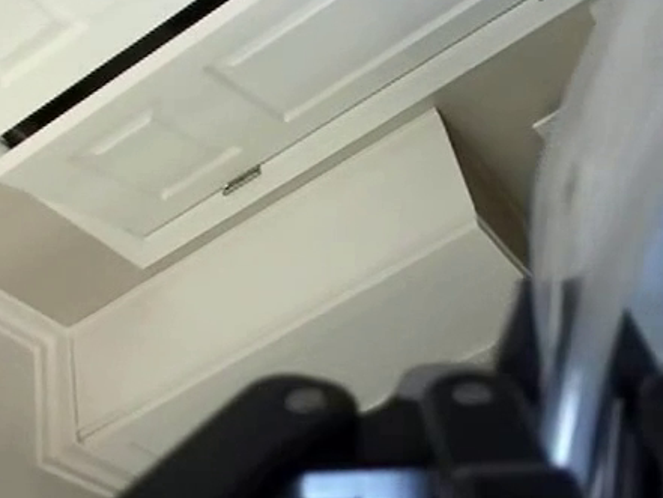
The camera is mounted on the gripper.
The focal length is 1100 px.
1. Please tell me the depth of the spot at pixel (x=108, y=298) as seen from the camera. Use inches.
43.3 inches.
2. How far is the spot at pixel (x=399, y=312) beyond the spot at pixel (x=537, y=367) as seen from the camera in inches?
32.0 inches.
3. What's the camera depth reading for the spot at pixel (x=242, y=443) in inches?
4.6 inches.
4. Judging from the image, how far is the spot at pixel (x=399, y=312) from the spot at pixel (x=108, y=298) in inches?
12.4 inches.
